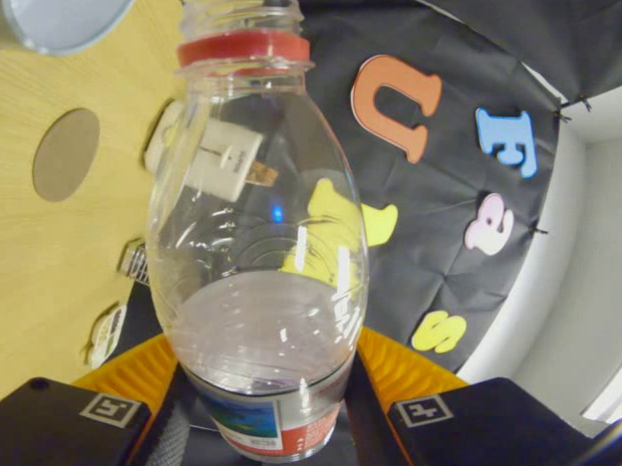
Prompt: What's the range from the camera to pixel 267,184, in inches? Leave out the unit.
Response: 2.9

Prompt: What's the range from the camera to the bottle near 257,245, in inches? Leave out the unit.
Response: 3.0

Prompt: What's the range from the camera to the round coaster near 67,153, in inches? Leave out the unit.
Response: 9.3

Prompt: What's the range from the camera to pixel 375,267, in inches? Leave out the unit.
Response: 39.2

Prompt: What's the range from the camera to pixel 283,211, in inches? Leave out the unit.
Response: 3.0

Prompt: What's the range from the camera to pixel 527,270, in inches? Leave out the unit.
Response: 54.7

